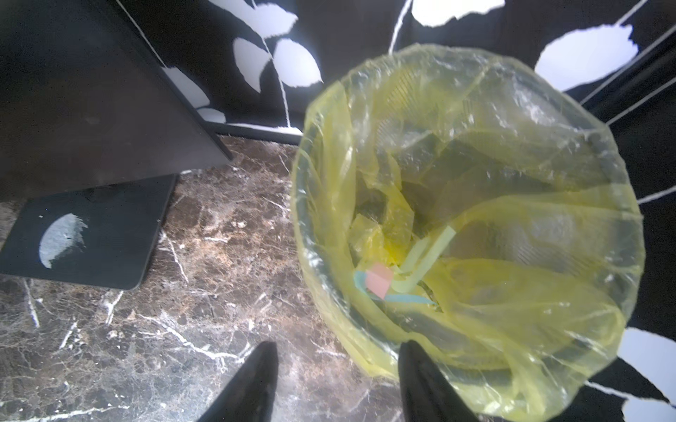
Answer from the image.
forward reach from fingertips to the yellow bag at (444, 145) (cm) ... 21.5
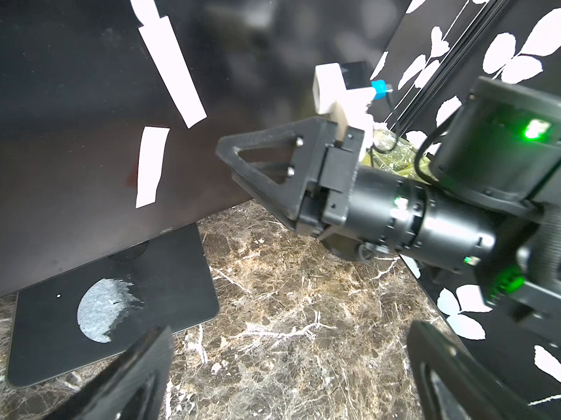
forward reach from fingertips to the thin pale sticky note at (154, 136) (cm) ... 13.8
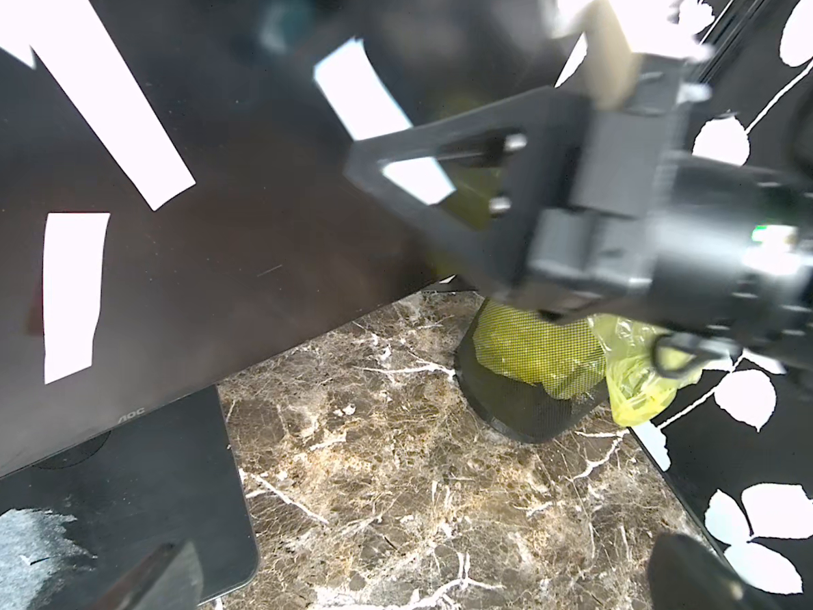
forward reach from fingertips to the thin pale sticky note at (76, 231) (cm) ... 10.4
